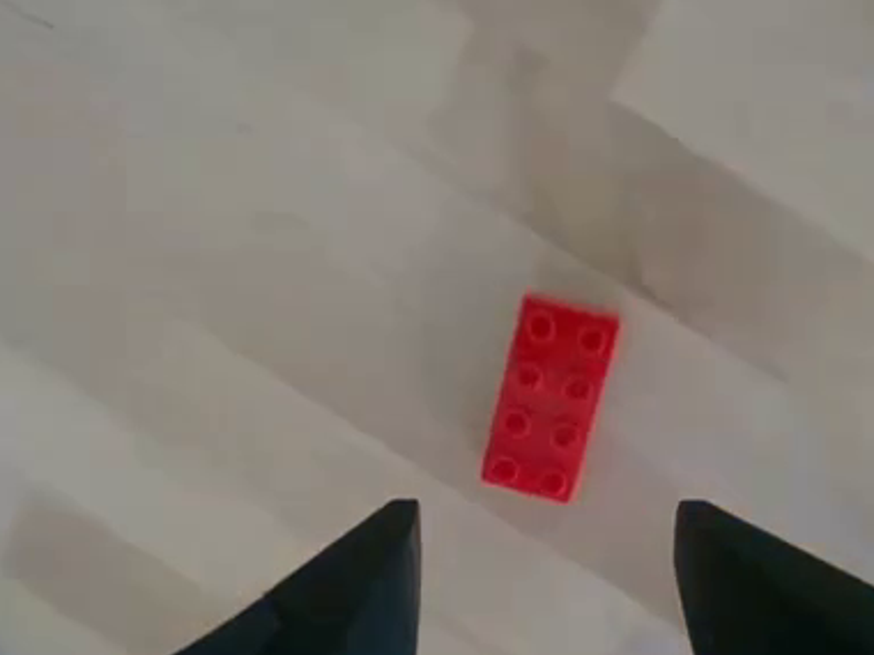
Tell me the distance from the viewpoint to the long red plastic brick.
24.9 cm.
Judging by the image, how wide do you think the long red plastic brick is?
3.3 cm.
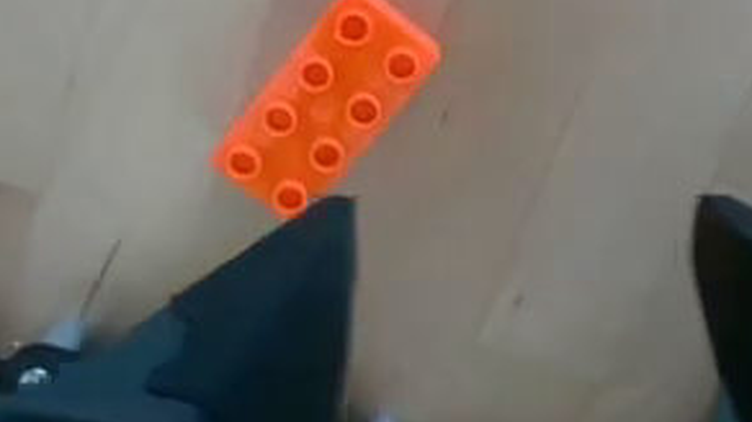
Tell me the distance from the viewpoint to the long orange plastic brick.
22.9 cm.
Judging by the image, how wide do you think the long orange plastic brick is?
3.2 cm.
